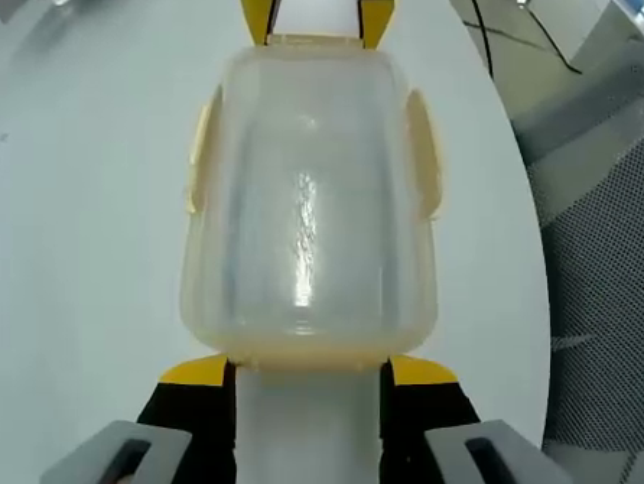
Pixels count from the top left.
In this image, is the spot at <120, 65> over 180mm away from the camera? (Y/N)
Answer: Y.
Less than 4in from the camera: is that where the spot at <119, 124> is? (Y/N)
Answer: N.
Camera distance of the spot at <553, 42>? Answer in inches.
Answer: 63.3in.
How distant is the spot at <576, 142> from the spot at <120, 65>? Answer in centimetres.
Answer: 47.9cm.
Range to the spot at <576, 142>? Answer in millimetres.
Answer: 193mm.
